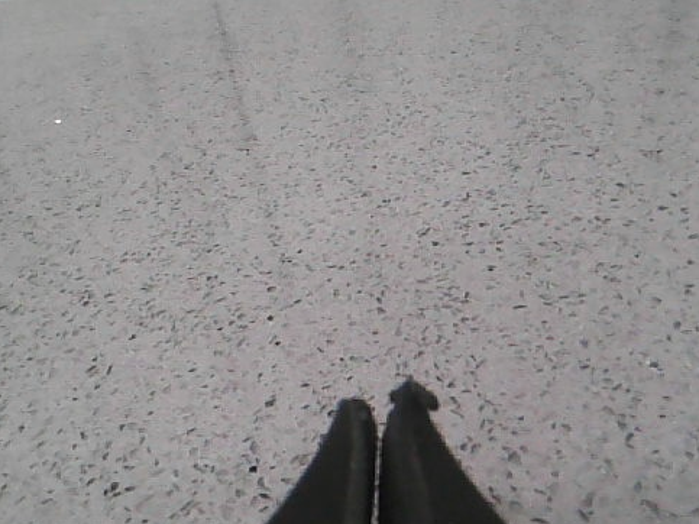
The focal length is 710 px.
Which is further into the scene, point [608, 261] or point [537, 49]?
point [537, 49]
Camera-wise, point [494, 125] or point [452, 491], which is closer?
point [452, 491]
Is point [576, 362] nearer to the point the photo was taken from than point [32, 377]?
yes
